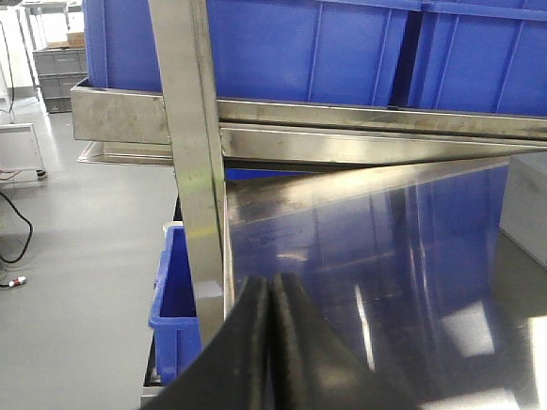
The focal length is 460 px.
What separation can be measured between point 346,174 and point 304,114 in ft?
0.329

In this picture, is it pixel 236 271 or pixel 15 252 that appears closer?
pixel 236 271

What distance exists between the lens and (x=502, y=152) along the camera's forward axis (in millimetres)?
668

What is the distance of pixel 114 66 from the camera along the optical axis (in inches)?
24.22

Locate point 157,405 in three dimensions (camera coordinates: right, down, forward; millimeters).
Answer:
(-16, 28, 67)

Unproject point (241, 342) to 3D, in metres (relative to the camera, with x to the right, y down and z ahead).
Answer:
(-0.006, 0.025, 0.086)

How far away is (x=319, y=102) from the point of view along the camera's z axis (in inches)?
27.33

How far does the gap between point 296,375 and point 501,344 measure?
0.298 metres

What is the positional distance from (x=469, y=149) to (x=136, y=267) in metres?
1.376

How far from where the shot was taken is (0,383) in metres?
1.274

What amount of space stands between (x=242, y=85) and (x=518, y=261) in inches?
16.50

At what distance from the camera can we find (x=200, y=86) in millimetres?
602

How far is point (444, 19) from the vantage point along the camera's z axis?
66.5cm

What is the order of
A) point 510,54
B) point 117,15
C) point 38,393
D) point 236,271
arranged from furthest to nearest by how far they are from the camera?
point 38,393, point 510,54, point 117,15, point 236,271

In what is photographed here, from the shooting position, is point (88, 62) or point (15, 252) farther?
point (15, 252)

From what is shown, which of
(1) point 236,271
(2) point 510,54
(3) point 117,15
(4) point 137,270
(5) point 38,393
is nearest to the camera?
(1) point 236,271

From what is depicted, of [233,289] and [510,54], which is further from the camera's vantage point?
[510,54]

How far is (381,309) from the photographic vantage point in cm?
36.0

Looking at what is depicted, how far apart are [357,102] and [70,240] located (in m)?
1.584

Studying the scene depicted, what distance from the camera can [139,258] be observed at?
5.898 feet

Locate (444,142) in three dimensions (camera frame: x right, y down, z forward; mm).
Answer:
(236, -87, 646)

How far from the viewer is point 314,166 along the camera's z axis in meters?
0.642

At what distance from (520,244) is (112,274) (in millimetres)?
1523
